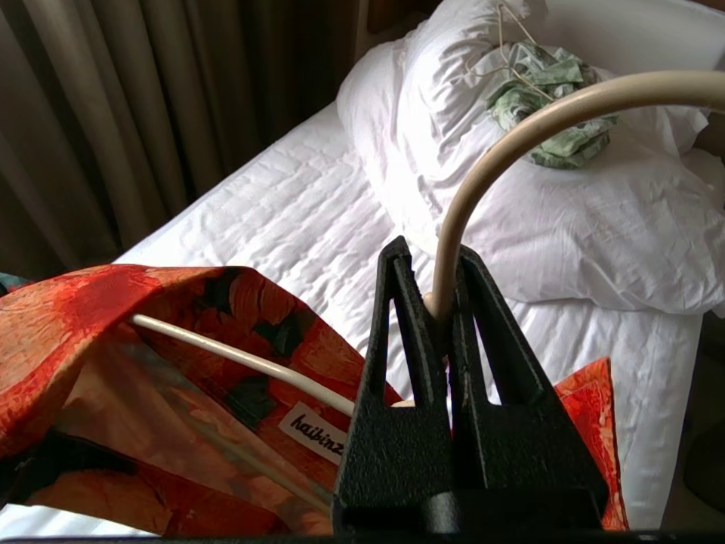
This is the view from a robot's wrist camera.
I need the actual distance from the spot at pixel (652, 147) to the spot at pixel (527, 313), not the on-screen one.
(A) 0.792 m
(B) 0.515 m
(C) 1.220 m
(B)

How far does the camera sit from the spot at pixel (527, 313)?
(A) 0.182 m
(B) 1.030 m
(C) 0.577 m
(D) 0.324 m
(B)

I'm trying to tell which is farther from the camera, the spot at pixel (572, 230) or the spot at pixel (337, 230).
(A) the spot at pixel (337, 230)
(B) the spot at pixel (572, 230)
(A)

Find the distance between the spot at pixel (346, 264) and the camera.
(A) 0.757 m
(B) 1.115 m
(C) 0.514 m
(B)

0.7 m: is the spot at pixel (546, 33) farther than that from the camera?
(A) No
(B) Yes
(B)

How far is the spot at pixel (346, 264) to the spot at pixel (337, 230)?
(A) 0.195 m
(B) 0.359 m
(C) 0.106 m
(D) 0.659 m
(C)

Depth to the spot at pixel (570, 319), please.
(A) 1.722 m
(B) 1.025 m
(B)

